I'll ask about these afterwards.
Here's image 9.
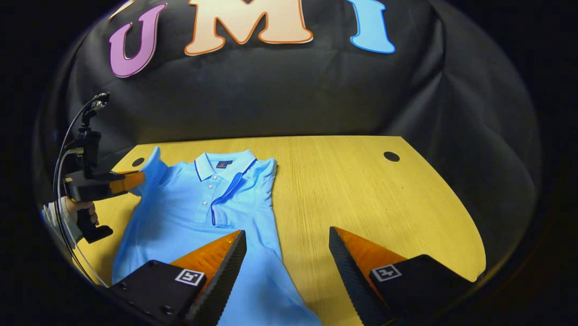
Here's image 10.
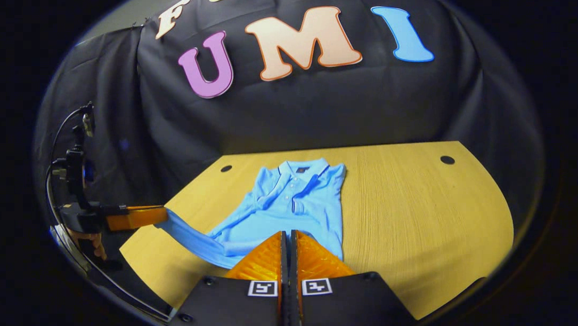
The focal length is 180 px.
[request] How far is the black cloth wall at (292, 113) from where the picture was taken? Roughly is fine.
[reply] 60 cm
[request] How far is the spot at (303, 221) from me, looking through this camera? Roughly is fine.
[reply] 34 cm
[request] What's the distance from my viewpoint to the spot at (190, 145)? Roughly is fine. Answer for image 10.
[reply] 73 cm
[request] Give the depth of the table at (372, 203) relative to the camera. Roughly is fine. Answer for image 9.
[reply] 31 cm
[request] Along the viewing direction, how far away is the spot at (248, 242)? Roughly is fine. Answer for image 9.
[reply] 24 cm
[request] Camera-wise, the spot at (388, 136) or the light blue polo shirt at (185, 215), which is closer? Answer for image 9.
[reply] The light blue polo shirt at (185, 215)
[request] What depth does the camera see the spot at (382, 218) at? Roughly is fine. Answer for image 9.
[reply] 28 cm
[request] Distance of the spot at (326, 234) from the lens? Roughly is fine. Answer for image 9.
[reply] 26 cm
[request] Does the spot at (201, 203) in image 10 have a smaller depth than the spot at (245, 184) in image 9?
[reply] No
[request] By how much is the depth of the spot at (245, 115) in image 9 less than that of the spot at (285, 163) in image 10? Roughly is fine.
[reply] 11 cm
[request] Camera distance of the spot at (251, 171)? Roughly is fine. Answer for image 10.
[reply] 61 cm
